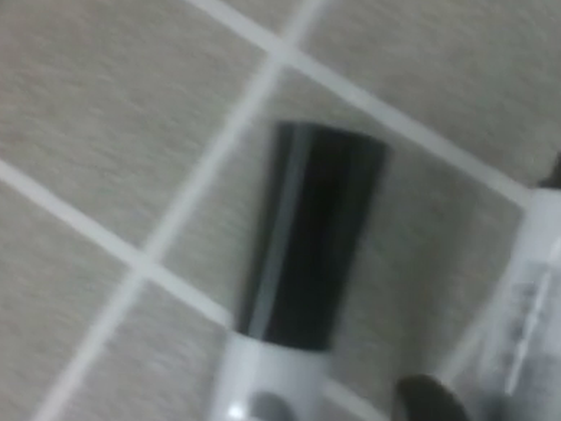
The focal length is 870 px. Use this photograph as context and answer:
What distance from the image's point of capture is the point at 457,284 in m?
0.14

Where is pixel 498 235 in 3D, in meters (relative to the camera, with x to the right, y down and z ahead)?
(0.033, 0.004, 0.135)

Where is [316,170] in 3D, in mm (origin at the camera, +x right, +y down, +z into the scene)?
(5, -6, 128)

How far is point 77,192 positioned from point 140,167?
0.01 meters

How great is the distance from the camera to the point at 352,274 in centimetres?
13.7

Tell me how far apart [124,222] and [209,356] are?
2.6cm

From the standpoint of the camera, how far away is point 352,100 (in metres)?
0.14

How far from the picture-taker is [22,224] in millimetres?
144

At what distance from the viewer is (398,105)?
0.14 m

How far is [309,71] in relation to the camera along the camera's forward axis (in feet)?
0.46

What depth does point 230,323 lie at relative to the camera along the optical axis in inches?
5.50

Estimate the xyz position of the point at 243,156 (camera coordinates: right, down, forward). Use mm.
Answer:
(-6, -9, 140)

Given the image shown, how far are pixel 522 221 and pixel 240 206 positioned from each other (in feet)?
0.14

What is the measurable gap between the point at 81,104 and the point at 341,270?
51 mm

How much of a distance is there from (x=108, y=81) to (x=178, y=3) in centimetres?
1.7

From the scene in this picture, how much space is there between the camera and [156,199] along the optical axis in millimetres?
142

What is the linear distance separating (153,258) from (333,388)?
0.118 ft

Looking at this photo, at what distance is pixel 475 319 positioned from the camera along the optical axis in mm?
134
